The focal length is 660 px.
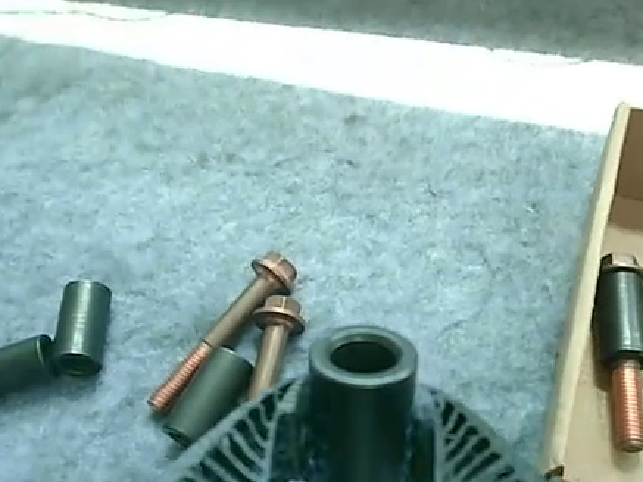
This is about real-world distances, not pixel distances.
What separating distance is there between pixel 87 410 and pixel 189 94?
0.180 meters

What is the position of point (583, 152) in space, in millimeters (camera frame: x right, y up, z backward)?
(123, 42, -304)

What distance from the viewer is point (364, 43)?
37.7 cm

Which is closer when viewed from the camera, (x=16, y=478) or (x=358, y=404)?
(x=358, y=404)

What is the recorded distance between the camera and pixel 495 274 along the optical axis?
268 mm

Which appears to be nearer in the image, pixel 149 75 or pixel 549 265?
pixel 549 265

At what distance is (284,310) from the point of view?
0.824ft

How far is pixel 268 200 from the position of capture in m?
0.311

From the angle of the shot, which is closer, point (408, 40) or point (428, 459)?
point (428, 459)

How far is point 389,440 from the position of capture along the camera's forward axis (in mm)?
112

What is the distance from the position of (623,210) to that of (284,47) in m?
0.207

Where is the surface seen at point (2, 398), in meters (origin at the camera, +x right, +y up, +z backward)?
(-0.119, -0.060, -0.263)

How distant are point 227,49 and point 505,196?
0.187 m

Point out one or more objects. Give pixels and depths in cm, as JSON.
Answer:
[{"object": "dark sleeve", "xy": [359, 466], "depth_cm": 11.3}]

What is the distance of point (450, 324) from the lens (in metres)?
0.256

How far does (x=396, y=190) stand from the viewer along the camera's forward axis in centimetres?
30.4

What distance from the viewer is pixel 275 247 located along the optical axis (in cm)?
29.3

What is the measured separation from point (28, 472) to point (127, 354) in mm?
52
